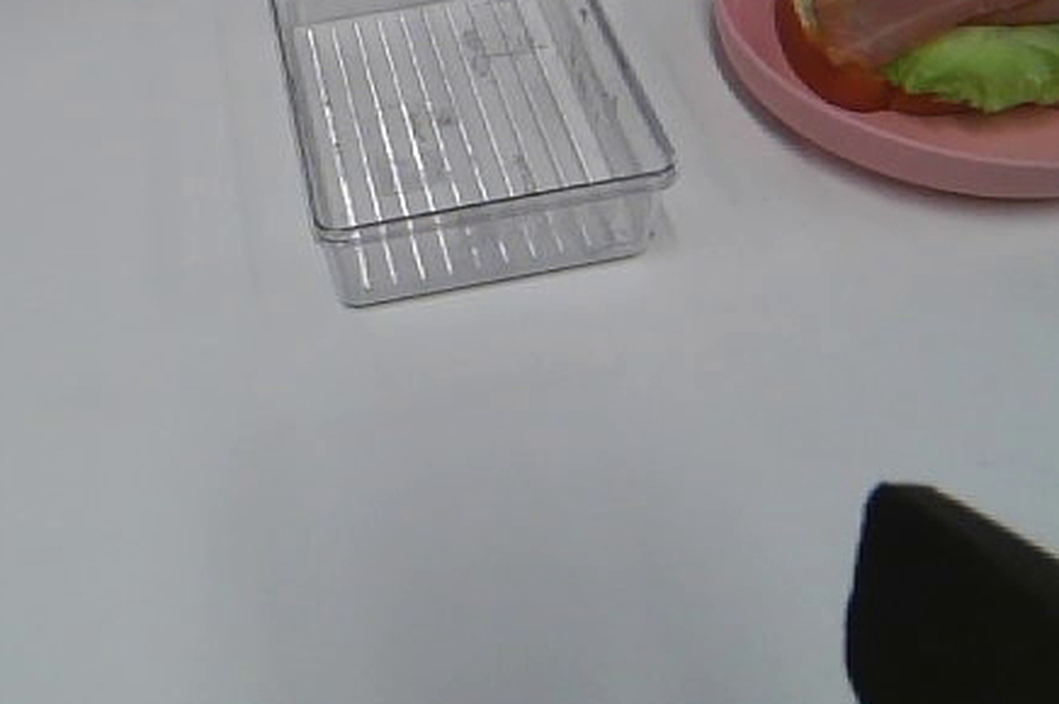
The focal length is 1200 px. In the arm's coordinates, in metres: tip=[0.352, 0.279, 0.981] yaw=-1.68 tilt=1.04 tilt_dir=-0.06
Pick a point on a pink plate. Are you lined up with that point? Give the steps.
Pink plate: at (1031, 154)
Spot straight below the gripper: below the image
Error right in the image ≈ 0.245 m
Error up in the image ≈ 0.278 m
Image right, in the arm's axes = (cos(yaw), sin(yaw)) = (cos(-1.68), sin(-1.68)) = (-0.109, -0.994)
Image up, in the arm's axes = (-sin(yaw), cos(yaw)) = (0.994, -0.109)
Move = error right × image right + error up × image up = 0.245 × (-0.109, -0.994) + 0.278 × (0.994, -0.109) = (0.250, -0.274) m
Target = tip + move = (0.352, 0.279) + (0.250, -0.274) = (0.602, 0.005) m
Length of the move = √(0.250² + (-0.274)²) = 0.371 m
Lined up (within 0.02 m)? 0.371 ≥ 0.02, so no
